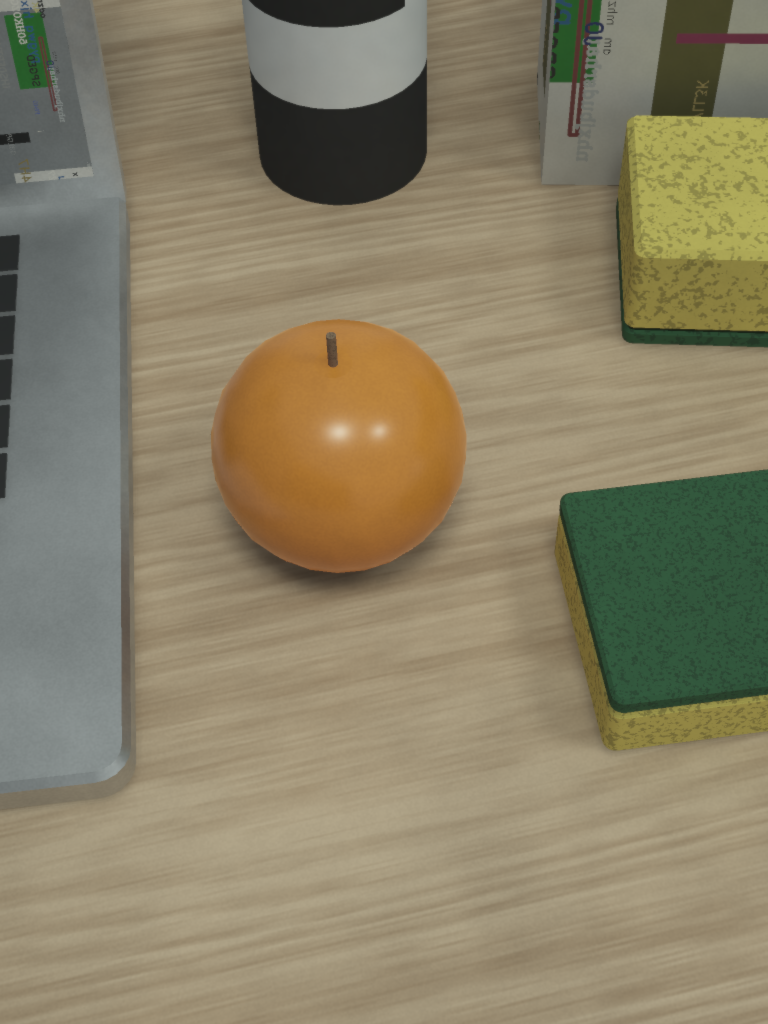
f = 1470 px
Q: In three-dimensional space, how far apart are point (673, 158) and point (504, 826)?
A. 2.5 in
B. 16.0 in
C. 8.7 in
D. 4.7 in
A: C. 8.7 in
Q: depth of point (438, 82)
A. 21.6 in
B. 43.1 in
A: A. 21.6 in
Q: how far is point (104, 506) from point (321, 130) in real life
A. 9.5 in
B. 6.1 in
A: B. 6.1 in
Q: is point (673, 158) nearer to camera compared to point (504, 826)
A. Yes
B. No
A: B. No
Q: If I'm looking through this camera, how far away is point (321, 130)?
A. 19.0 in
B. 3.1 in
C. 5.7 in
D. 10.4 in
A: A. 19.0 in
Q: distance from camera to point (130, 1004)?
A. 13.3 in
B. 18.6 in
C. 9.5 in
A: A. 13.3 in
